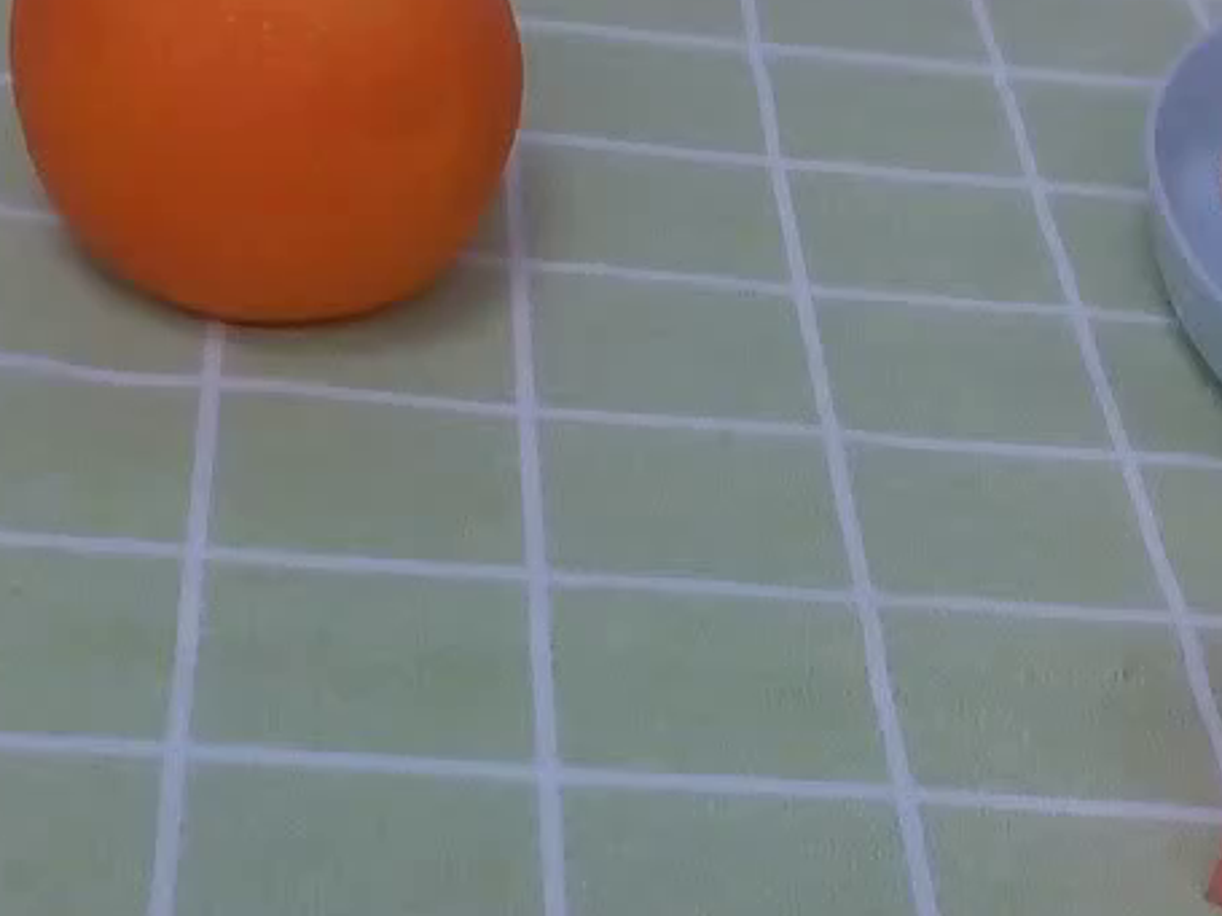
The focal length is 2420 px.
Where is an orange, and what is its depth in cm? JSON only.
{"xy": [272, 73], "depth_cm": 33.7}
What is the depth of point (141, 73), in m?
0.340
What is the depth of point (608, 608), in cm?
33.8
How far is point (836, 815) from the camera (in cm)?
31.5
